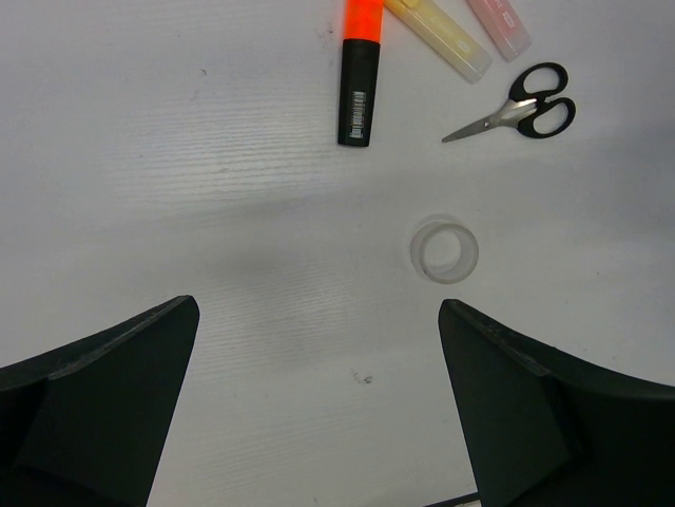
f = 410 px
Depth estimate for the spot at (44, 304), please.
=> 29.2 centimeters
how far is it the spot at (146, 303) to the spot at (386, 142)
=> 21.9 centimeters
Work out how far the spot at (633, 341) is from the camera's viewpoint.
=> 39.5 centimeters
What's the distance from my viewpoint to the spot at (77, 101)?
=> 27.6 centimeters
